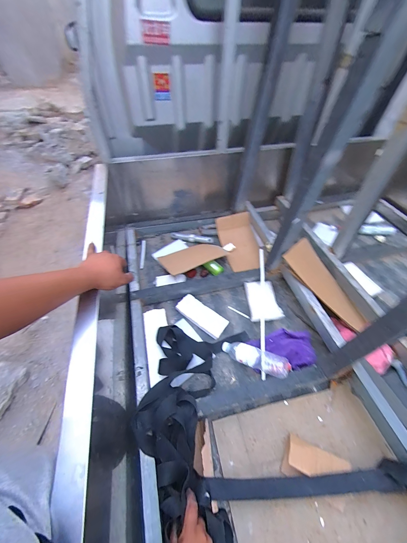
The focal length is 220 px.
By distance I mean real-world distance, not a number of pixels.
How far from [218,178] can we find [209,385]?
0.93 meters

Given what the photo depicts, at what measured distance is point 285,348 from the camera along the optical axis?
753 mm

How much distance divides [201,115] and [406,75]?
3.002 feet

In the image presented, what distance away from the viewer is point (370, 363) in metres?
0.71

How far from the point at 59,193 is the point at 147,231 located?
1624mm

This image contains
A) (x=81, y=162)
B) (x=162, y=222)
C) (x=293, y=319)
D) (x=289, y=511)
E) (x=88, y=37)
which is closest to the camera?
(x=289, y=511)

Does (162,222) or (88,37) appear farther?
(162,222)

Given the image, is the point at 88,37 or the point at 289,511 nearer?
the point at 289,511

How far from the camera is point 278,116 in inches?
40.69

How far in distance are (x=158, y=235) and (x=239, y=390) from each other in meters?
0.79

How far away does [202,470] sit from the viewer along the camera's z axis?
1.776ft

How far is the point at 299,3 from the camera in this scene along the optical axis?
66.4 cm

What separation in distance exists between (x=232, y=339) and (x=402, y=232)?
1.10 meters

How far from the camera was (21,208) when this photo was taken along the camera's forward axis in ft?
6.13

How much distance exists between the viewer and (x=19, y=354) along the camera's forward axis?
1.31m

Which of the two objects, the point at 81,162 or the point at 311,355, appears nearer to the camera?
the point at 311,355

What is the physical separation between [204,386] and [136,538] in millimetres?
344

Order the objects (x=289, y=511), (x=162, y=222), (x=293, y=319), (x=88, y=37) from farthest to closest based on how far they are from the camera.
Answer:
(x=162, y=222) > (x=293, y=319) > (x=88, y=37) > (x=289, y=511)

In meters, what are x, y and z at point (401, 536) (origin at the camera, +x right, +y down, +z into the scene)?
(0.451, 0.602, 0.508)

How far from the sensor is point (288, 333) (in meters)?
0.81

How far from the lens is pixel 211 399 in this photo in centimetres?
63.2

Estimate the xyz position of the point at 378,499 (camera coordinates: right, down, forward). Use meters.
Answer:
(0.428, 0.558, 0.546)

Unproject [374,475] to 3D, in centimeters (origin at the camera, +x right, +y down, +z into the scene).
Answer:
(41.1, 48.9, 53.7)
